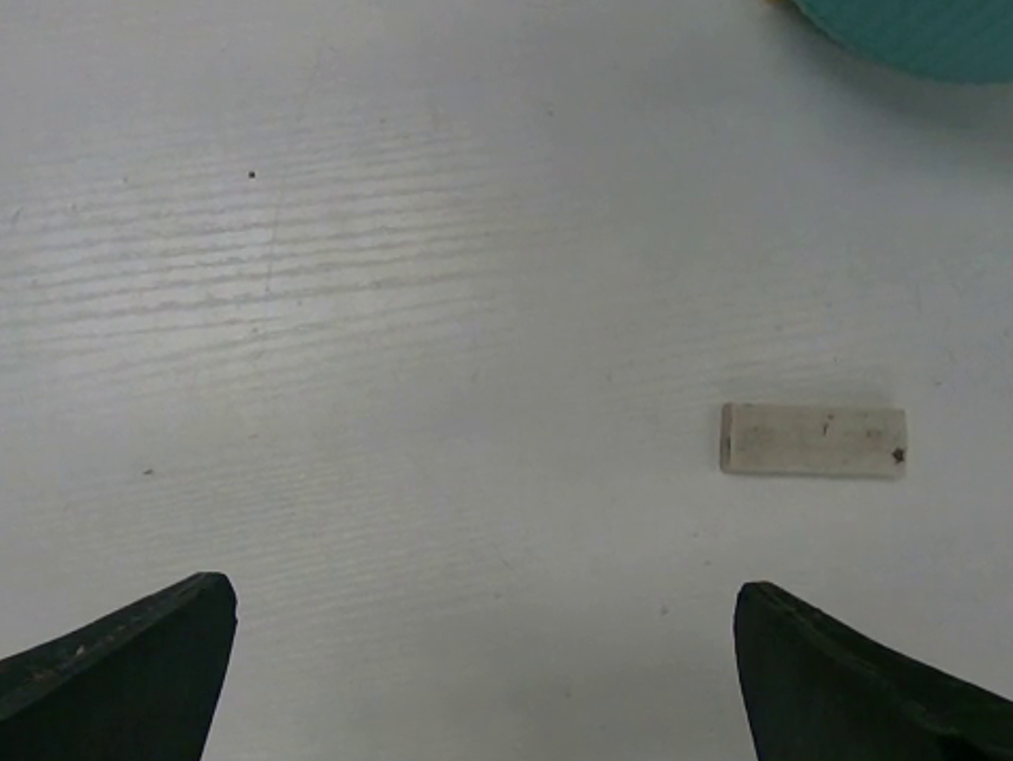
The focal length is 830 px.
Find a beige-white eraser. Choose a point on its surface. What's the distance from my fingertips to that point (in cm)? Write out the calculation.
Where the fingertips would meet: at (478, 594), depth: about 14.9 cm
Beige-white eraser: at (765, 438), depth: about 24.6 cm
Ahead = object depth - fingertip depth = 24.6 - 14.9 = 9.7 cm
Right of the fingertips: about 8.1 cm
Down from the fingertips: about -3.5 cm
Total distance = sqrt(ahead^2 + right^2 + down^2) = sqrt(9.7^2 + 8.1^2 + (-3.5)^2) = 13.1 cm
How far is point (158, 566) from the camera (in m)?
0.25
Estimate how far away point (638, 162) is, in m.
0.25
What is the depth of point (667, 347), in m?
0.25
